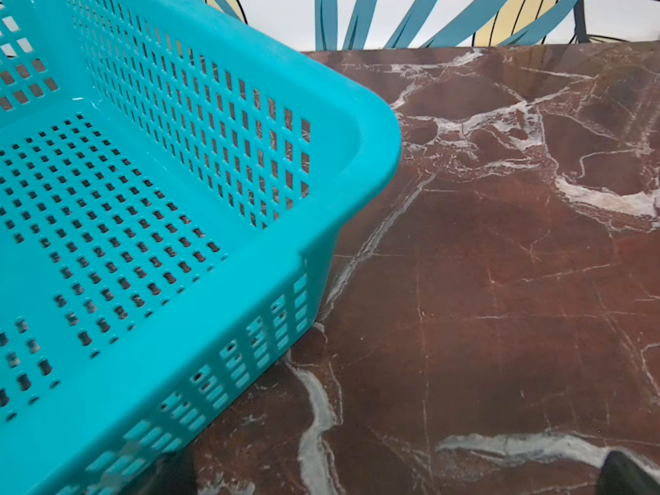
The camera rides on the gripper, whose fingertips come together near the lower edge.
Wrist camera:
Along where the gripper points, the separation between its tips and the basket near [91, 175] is 7.9 inches.
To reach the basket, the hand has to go left.
